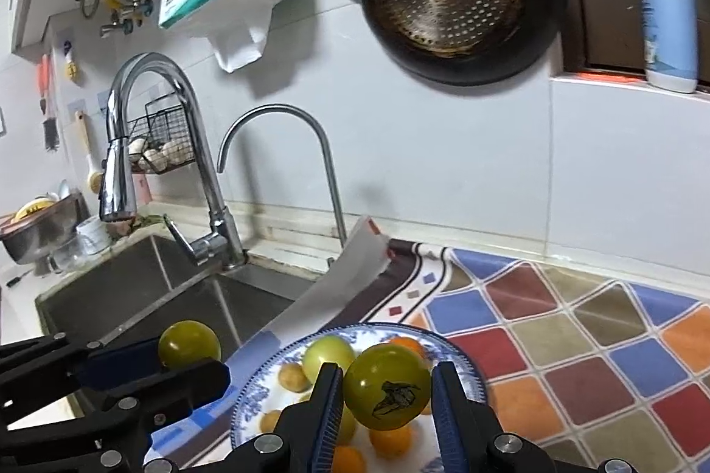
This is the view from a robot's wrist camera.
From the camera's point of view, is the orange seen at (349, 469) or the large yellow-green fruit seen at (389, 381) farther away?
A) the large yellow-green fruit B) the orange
B
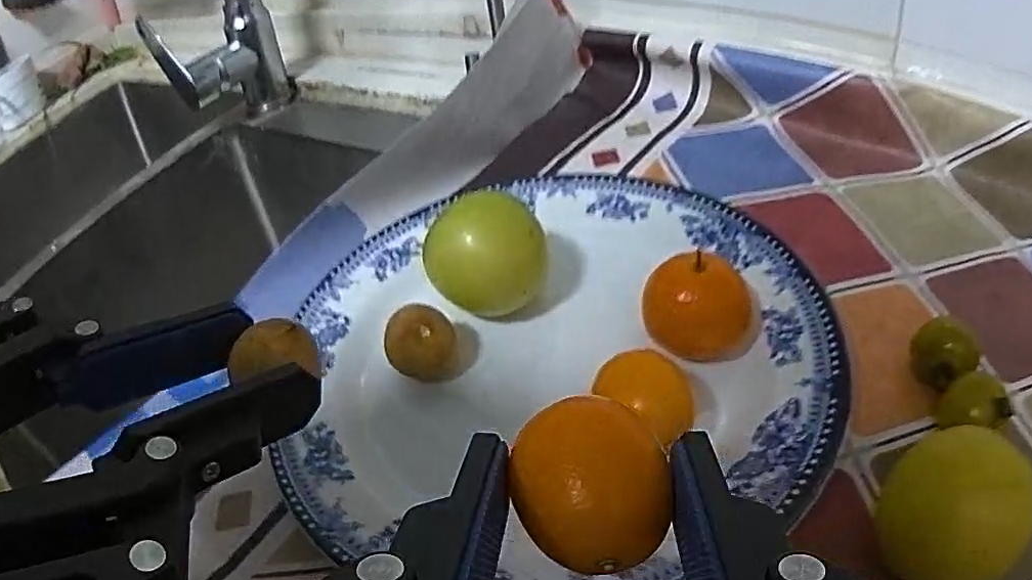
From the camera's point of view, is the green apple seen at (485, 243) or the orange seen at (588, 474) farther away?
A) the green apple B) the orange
A
